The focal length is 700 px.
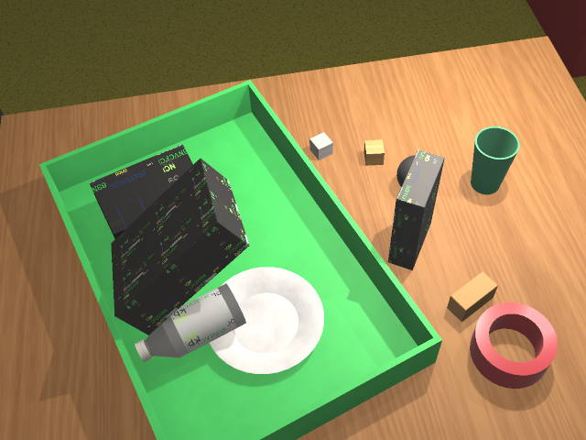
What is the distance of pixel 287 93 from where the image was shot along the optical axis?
136.1 centimetres

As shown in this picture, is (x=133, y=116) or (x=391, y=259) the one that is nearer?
(x=391, y=259)

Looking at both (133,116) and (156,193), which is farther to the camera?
(133,116)

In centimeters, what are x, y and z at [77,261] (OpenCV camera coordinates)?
(-35.7, 6.9, 115.4)

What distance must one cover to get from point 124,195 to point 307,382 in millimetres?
417

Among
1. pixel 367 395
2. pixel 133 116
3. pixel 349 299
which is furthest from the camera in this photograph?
pixel 133 116

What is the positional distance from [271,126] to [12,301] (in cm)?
52.5

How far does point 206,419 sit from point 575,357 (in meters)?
0.544

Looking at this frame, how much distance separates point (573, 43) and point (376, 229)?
6.063ft

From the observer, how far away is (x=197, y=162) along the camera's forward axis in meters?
1.045

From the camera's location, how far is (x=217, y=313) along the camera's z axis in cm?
99.2

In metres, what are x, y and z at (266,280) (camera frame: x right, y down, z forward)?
(-0.041, 0.096, 1.101)

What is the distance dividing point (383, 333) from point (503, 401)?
19.5cm

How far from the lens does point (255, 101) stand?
1279 millimetres

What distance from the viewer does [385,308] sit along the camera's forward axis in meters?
1.077

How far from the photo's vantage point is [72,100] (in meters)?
2.728

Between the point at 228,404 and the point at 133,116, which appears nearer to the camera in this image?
the point at 228,404

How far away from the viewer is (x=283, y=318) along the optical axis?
107.0cm

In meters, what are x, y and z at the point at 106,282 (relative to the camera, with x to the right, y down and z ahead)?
(-0.301, 0.101, 1.124)

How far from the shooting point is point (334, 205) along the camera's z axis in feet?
3.662

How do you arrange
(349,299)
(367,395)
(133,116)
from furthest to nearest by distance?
(133,116)
(349,299)
(367,395)

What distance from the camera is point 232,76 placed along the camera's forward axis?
109.05 inches

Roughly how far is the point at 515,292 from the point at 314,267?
0.316 m
